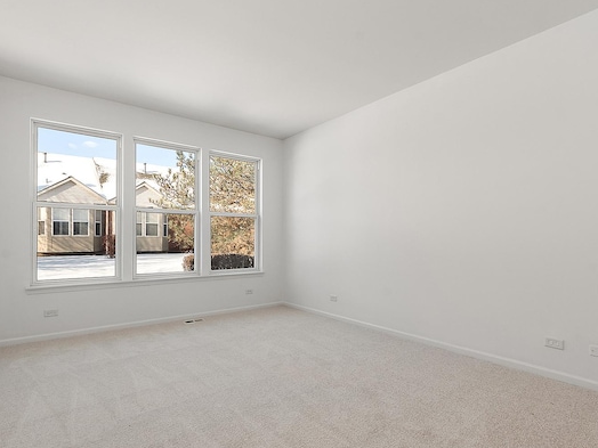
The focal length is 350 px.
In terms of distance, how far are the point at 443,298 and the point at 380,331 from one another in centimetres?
98

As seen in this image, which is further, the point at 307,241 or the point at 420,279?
the point at 307,241

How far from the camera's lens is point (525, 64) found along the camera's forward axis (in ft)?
10.4

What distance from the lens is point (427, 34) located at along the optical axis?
3.10 m

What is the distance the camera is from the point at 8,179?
388 centimetres

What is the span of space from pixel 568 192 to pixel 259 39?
9.58 feet

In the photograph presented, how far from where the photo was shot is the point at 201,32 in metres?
3.05

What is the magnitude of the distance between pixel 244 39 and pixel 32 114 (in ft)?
8.91

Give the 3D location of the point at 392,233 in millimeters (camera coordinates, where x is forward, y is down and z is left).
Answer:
(4331, 113, -1135)

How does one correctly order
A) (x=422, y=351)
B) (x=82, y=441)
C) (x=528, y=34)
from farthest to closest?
1. (x=422, y=351)
2. (x=528, y=34)
3. (x=82, y=441)

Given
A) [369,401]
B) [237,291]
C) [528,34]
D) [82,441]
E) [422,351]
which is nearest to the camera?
[82,441]

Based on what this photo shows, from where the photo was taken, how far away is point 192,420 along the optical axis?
227cm

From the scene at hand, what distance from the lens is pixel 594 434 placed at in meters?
2.12

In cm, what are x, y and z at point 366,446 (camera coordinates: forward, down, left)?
(197, 125, -38)

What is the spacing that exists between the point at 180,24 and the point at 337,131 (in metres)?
2.73

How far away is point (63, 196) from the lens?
14.1 feet

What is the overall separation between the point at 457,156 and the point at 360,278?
1.95m

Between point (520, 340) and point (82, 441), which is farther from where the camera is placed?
point (520, 340)

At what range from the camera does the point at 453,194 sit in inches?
146

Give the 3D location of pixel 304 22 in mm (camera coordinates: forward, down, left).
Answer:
(2931, -1661, -41)

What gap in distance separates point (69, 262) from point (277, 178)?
10.9 feet

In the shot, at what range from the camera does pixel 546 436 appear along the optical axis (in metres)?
2.09

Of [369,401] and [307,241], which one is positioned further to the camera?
[307,241]
